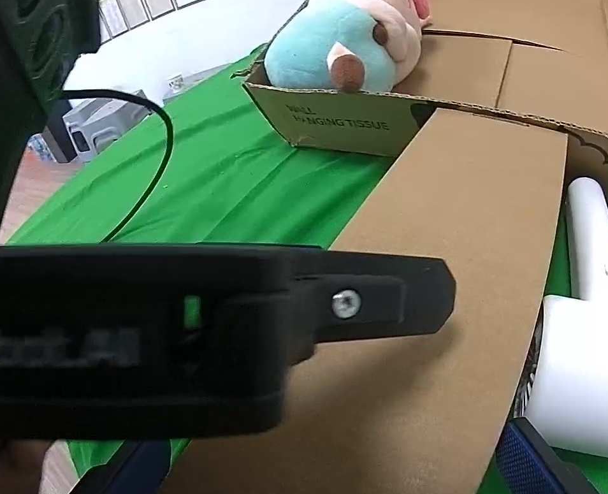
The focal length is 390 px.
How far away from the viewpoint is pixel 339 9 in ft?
0.842

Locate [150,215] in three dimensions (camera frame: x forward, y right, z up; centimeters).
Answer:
(32.8, -13.5, 3.0)

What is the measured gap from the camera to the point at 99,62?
8.041 feet

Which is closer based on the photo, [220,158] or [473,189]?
[473,189]

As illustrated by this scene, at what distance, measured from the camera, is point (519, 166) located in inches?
6.55

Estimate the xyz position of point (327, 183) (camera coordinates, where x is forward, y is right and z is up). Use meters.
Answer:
(0.277, 0.016, 0.045)

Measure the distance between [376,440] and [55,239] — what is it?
1.335ft

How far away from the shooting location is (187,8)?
5.622 ft

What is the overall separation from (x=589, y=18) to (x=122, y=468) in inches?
19.65

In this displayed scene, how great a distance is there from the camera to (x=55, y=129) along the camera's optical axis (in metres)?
2.722

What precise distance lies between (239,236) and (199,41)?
1.972 metres

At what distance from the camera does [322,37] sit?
0.264m

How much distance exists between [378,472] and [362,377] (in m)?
0.029

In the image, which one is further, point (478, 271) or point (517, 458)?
point (478, 271)

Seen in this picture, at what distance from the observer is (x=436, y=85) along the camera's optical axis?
294 millimetres

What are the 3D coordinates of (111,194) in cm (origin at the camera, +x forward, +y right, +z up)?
(39.4, -20.9, 6.3)

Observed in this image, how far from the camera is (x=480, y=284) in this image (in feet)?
0.405

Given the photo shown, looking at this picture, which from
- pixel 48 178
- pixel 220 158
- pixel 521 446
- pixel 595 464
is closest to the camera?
pixel 521 446

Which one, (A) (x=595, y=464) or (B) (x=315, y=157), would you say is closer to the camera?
(A) (x=595, y=464)

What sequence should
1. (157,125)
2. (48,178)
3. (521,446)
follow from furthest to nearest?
(48,178), (157,125), (521,446)

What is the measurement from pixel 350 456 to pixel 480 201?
115 millimetres

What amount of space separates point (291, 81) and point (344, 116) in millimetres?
52

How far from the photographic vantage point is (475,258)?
0.132 meters
